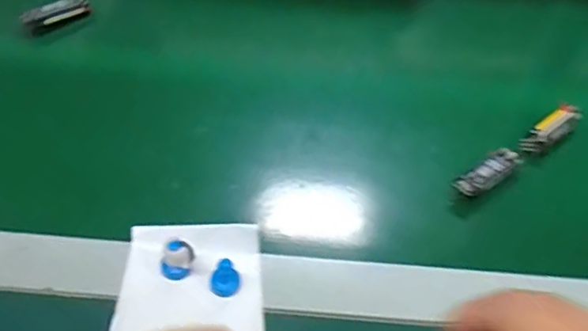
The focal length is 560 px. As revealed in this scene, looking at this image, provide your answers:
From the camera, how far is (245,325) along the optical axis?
0.33m

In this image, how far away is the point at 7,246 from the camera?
1.205 ft

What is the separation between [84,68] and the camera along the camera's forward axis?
0.73 metres

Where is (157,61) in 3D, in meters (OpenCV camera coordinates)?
(-0.202, -0.154, 0.828)

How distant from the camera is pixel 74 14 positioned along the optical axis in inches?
21.06

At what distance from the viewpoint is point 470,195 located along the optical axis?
41.2 cm

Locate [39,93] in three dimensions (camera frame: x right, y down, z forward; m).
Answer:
(-0.314, -0.089, 0.692)

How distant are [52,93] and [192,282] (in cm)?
46.1

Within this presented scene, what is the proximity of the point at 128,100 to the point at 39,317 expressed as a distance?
529 mm

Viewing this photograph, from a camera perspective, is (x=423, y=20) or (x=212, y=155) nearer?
(x=423, y=20)

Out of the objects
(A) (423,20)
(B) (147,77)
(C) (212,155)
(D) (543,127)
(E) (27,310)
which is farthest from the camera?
(C) (212,155)

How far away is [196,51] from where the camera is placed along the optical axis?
84.6cm

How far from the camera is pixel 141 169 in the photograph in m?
0.90

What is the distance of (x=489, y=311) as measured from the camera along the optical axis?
0.21 meters

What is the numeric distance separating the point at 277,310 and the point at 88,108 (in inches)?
21.49

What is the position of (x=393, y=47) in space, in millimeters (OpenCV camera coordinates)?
(139, -164, 776)

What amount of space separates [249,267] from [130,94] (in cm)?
53.9

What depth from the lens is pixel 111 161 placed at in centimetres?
85.5

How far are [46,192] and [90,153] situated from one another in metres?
0.08

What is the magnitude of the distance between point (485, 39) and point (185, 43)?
1.395 feet

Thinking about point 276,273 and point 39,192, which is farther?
point 39,192

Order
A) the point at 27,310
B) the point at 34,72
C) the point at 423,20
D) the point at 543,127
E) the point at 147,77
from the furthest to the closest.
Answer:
the point at 147,77 → the point at 423,20 → the point at 34,72 → the point at 543,127 → the point at 27,310

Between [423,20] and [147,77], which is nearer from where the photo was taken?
[423,20]
